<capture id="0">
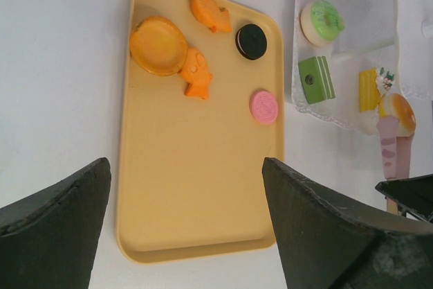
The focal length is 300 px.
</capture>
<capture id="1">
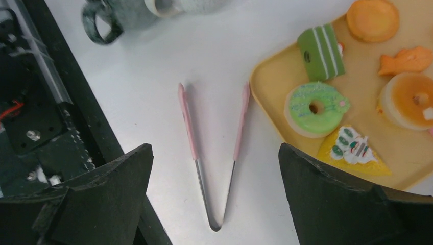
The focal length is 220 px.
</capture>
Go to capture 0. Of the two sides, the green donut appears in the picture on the right.
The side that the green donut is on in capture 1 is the right.
